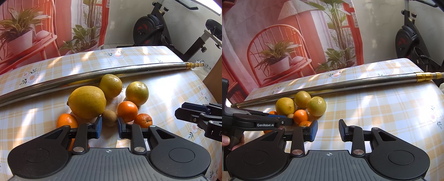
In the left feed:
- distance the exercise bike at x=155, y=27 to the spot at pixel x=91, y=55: 90.2 centimetres
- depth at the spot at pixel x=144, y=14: 104.3 centimetres
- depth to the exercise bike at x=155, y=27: 81.1 centimetres
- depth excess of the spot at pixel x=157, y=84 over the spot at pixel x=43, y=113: 8.2 centimetres
